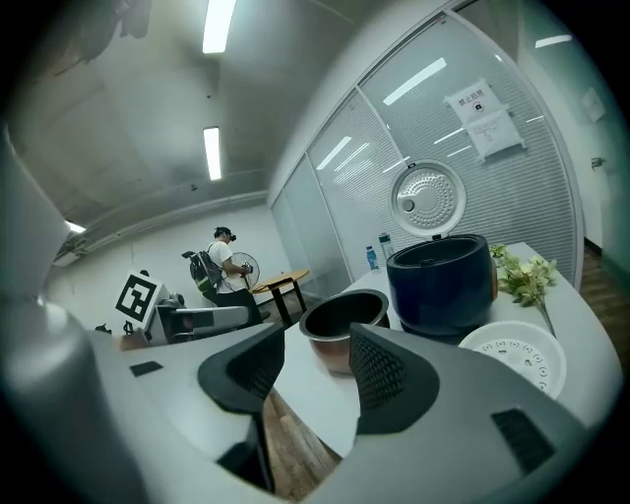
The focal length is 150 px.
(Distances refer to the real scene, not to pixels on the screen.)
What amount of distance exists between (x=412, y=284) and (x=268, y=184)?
3727 millimetres

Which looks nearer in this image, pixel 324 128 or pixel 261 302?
pixel 324 128

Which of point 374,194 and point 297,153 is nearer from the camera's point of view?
point 374,194

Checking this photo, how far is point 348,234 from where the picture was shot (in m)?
1.770

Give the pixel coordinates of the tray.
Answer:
[514, 360]

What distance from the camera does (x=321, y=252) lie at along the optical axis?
7.877 ft

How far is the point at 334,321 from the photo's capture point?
1.464 feet

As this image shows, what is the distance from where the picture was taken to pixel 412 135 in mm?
824

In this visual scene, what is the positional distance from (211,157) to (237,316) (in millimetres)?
2659

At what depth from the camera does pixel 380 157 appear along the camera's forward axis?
111.5 centimetres

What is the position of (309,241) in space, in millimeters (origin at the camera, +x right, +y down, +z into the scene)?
(-83, -165, 2617)

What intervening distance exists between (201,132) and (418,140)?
3018 millimetres

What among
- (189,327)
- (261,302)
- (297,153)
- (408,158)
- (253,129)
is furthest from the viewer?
(261,302)

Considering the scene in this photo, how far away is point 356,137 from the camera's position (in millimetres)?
1218

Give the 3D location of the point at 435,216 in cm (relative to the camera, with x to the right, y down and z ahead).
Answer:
(41.2, -11.9, 41.6)

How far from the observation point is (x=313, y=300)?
3.098 metres

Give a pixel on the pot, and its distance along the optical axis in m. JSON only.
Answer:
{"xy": [346, 314], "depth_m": 0.455}

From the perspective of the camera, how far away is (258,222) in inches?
144.69

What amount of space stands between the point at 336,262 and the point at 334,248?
0.706 feet
